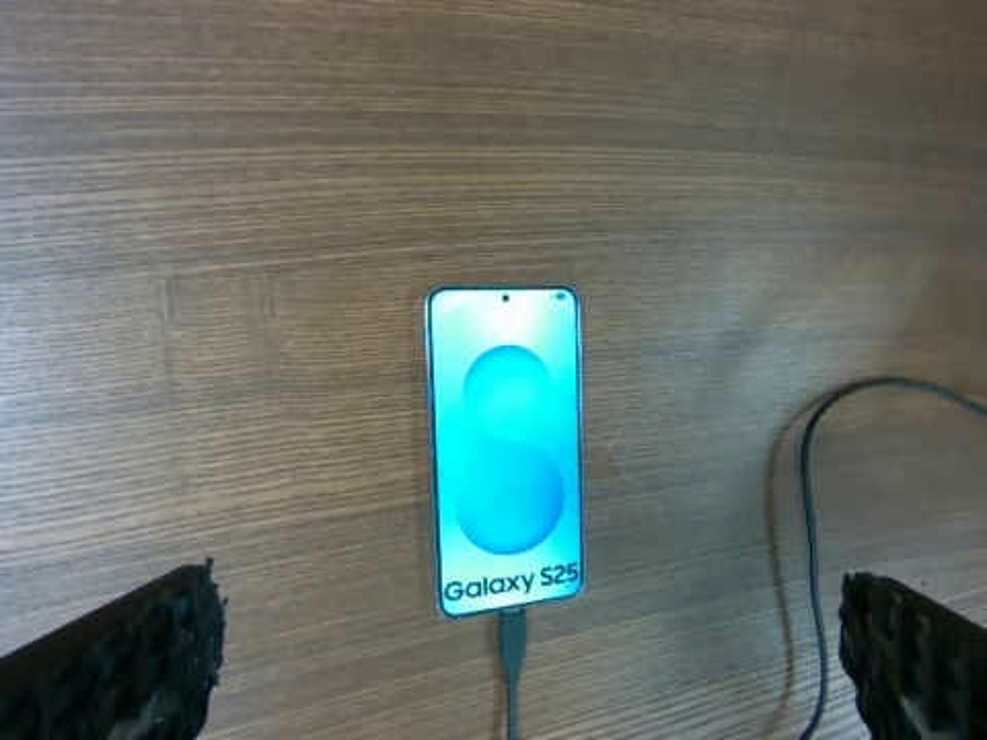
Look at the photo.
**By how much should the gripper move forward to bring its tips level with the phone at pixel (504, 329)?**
About 202 mm.

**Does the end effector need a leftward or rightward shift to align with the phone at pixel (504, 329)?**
Left for the phone at pixel (504, 329).

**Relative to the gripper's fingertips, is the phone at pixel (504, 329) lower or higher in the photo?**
The phone at pixel (504, 329) is higher in the photo.

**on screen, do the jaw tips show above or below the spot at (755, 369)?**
The jaw tips appear below the spot at (755, 369) in the image.

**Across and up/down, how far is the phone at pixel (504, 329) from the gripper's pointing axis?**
It's 17 mm to the left and 41 mm down in the gripper's frame.

